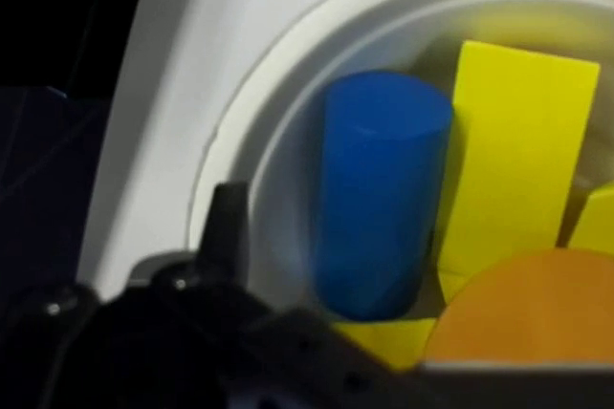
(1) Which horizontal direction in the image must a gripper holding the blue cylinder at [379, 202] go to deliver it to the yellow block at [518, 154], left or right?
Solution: right
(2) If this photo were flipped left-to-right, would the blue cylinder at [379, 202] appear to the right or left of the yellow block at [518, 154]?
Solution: right
